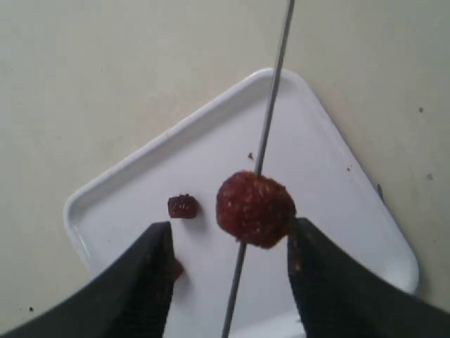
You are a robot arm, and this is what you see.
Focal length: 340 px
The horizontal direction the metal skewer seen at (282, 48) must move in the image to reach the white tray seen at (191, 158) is left.
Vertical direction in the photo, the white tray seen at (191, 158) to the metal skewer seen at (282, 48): up.
